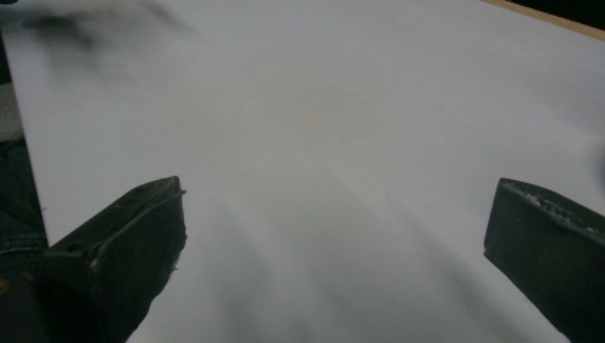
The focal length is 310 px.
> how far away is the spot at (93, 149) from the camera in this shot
Seen from the camera, the spot at (93, 149) lies at a depth of 20.4 cm.
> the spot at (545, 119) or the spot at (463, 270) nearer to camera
In the comparison between the spot at (545, 119) and the spot at (463, 270), the closer to the camera is the spot at (463, 270).
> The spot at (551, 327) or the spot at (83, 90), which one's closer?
Out of the spot at (83, 90) and the spot at (551, 327), closest to the camera is the spot at (551, 327).
